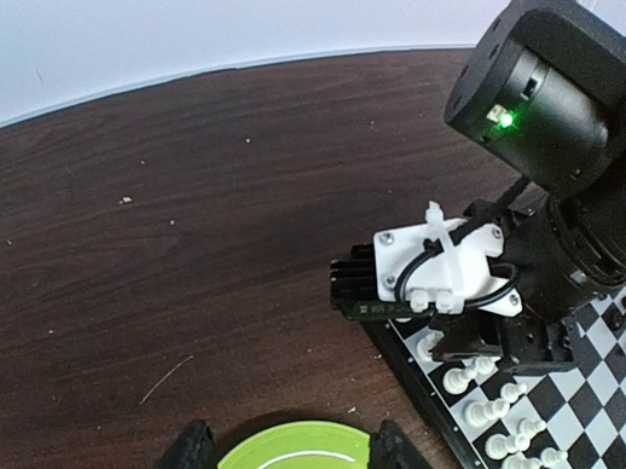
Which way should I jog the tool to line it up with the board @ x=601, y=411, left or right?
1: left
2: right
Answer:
2
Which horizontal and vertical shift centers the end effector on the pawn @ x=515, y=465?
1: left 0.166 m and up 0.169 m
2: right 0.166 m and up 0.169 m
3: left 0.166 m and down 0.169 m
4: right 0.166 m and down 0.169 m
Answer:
4
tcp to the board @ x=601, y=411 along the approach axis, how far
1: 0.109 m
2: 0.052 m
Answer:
1
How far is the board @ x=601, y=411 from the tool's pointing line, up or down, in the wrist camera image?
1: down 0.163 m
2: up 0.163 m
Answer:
1
